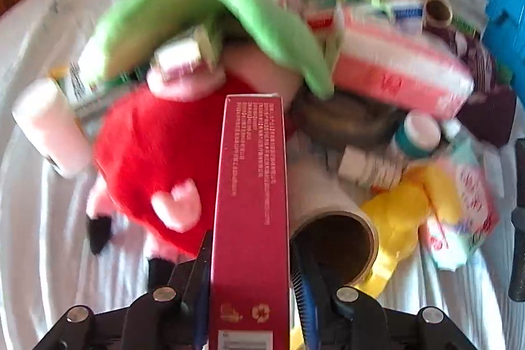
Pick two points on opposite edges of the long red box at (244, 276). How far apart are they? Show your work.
Real size: about 2.5 cm
Opposite edges: (210, 276), (289, 277)
Size in pixels = sqrt((289 - 210)^2 + (277 - 276)^2) = 79 px
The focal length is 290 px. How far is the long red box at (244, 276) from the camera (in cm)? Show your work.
Distance = focal length * real size / size in pixels = 290 * 2.5 / 79 = 9.2 cm
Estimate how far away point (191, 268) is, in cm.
9.4
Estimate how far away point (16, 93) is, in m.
0.276
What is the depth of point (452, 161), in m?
0.191
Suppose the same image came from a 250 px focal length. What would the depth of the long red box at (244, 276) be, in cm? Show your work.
Distance = focal length * real size / size in pixels = 250 * 2.5 / 79 = 7.9 cm
